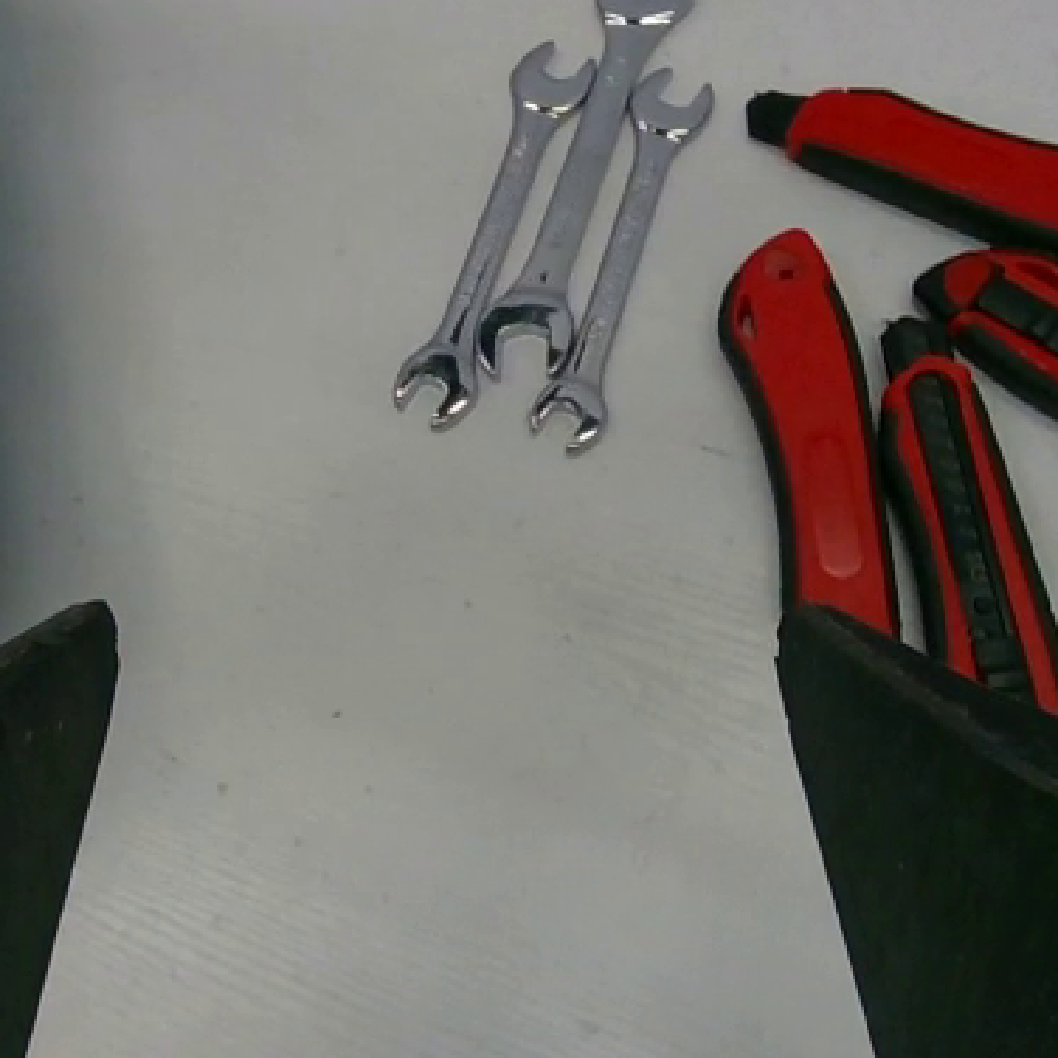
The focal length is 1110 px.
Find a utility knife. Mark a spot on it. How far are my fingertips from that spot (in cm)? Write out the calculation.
Where the fingertips would meet: pixel (440, 634), depth ≈ 14.9 cm
Utility knife: pixel (893, 454), depth ≈ 32.7 cm
Ahead = object depth - fingertip depth = 32.7 - 14.9 = 17.8 cm
Right of the fingertips ≈ 13.2 cm
Down from the fingertips ≈ -2.5 cm
Straight-line distance = sqrt(ahead^2 + right^2 + down^2) = sqrt(17.8^2 + 13.2^2 + (-2.5)^2) = 22.3 cm
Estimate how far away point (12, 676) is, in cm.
11.6
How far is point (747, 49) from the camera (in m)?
0.403
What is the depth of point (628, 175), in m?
0.398
